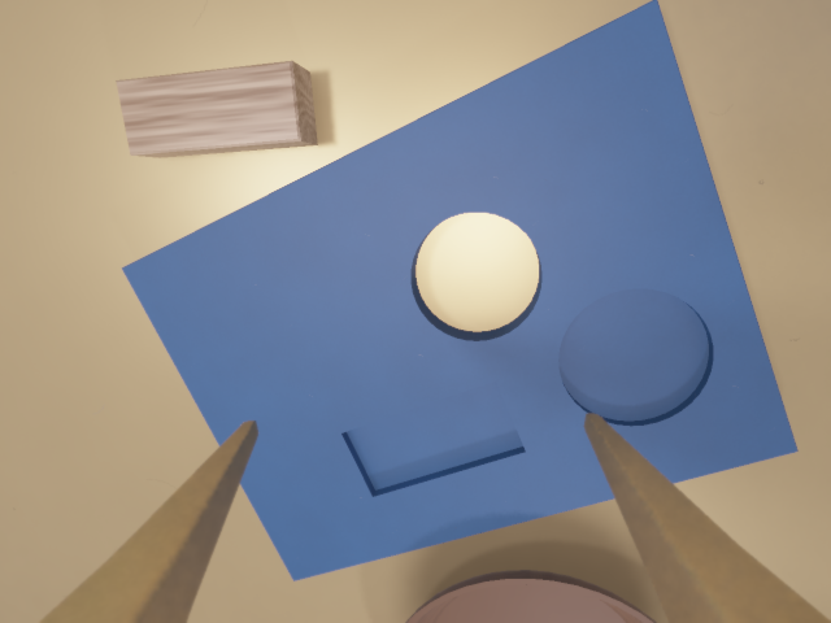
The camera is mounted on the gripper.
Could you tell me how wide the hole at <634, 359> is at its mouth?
about 5.3 cm
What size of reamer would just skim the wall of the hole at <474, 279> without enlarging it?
about 4.8 cm
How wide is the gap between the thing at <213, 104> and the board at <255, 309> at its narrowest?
about 1.0 cm
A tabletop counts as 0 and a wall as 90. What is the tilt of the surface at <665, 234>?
about 0°
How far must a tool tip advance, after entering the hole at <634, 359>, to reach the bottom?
about 0.4 cm
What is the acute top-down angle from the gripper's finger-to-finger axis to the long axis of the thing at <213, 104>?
about 2°
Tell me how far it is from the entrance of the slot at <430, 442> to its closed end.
about 0.5 cm
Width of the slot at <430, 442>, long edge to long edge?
about 3.2 cm
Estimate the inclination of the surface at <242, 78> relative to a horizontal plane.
about 0°
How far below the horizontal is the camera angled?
about 73°
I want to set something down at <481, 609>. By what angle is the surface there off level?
about 0°
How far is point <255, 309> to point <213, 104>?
about 7.7 cm
